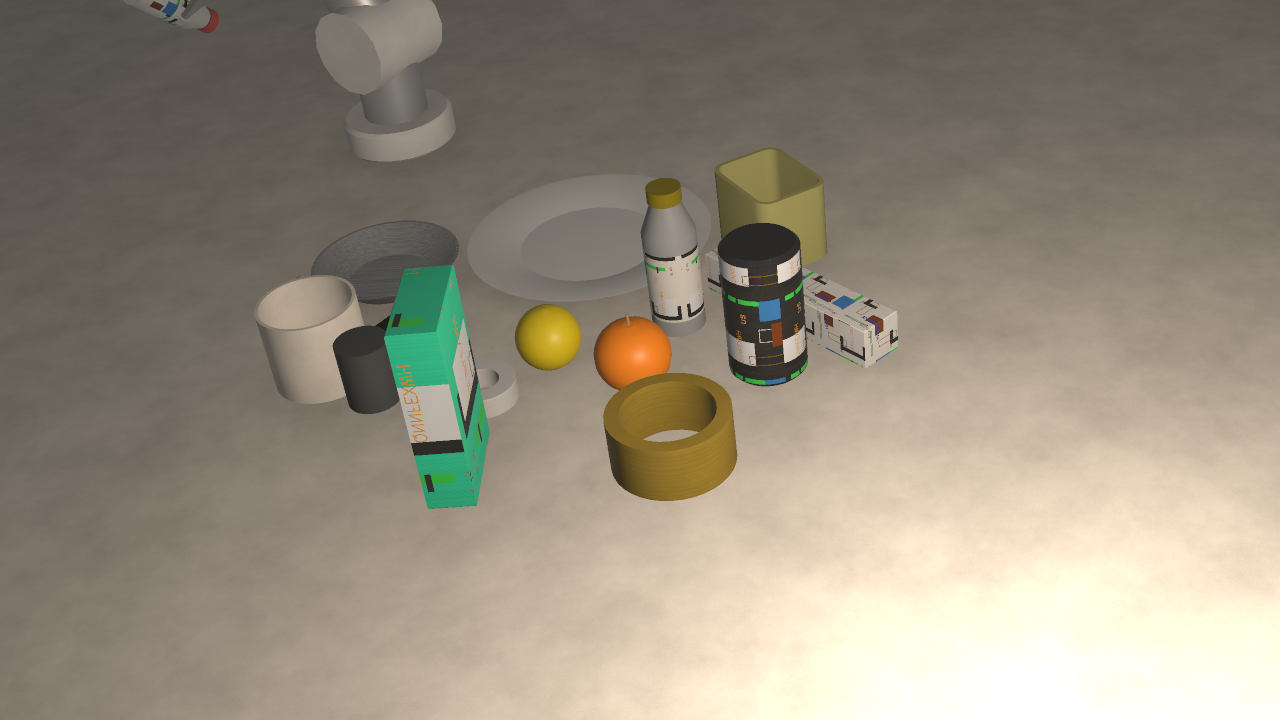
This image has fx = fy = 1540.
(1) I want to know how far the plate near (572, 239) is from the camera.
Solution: Seen from the camera, the plate near (572, 239) lies at a depth of 150 centimetres.
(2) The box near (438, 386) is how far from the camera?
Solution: Measured from the camera, the box near (438, 386) is 113 centimetres away.
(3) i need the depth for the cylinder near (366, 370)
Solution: By my estimate, the cylinder near (366, 370) is 128 centimetres from the camera.
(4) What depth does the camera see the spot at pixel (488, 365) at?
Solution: The spot at pixel (488, 365) appears at a camera distance of 131 centimetres.
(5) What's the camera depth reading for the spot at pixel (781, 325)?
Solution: Measured from the camera, the spot at pixel (781, 325) is 124 centimetres away.
